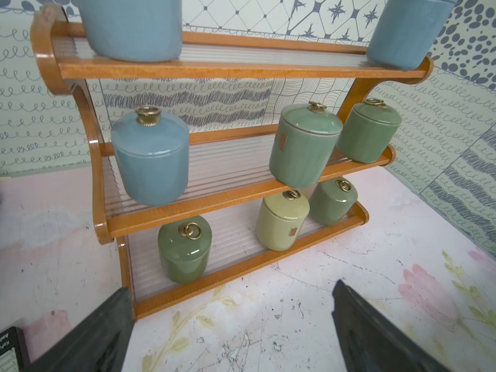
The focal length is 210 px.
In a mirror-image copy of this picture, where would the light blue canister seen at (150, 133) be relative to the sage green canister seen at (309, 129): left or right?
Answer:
Right.
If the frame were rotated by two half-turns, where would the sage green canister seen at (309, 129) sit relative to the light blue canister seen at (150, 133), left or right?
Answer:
Right.
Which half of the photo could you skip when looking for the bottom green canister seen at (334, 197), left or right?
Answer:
Left.
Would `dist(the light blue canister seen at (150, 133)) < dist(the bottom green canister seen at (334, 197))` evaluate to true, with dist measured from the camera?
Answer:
Yes.
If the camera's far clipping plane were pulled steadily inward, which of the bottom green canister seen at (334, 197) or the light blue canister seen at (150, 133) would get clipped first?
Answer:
The bottom green canister.
